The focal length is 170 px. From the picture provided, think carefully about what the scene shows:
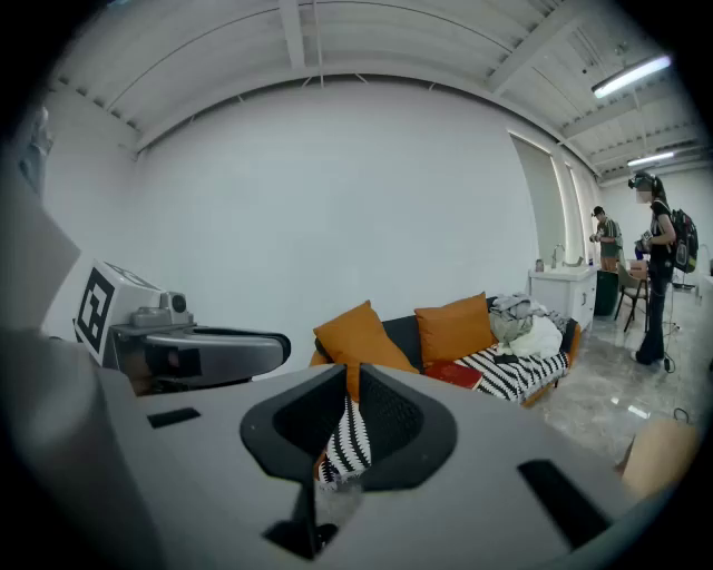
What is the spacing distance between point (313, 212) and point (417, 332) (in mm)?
1040

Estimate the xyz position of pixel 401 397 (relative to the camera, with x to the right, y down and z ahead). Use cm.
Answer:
(2.1, 5.4, 6.9)

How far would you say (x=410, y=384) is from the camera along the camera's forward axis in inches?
3.21

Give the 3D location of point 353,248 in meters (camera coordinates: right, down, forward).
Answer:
(-0.017, -0.226, 1.061)

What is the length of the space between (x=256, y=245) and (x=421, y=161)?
131.8 cm

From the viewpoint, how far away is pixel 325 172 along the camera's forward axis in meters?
1.001

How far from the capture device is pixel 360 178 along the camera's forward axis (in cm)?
102.4

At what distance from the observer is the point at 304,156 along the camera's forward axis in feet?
3.213

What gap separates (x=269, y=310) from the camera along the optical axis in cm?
103.8

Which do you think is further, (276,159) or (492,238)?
(492,238)

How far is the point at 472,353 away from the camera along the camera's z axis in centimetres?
93.2

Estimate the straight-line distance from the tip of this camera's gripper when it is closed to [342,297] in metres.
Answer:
0.976

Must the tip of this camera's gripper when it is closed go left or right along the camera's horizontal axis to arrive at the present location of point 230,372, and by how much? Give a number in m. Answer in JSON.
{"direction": "left", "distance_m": 0.077}

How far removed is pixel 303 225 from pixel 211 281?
791 mm

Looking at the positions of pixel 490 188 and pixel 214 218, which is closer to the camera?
pixel 214 218

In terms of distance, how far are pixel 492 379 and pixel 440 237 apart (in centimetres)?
94.2

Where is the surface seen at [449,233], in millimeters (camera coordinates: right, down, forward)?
(674, -369, 1104)

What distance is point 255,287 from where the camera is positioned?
3.362ft

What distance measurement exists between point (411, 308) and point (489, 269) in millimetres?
750

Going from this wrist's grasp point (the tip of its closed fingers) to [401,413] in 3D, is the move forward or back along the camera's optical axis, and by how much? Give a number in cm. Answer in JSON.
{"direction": "back", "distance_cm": 3.9}

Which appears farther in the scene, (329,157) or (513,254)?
(513,254)

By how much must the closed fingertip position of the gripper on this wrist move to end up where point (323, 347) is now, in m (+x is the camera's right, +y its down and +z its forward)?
(-0.196, 0.342, 0.887)

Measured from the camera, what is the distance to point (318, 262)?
1045mm

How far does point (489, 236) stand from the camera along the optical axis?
1.128m

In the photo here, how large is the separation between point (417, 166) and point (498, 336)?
4.389 feet
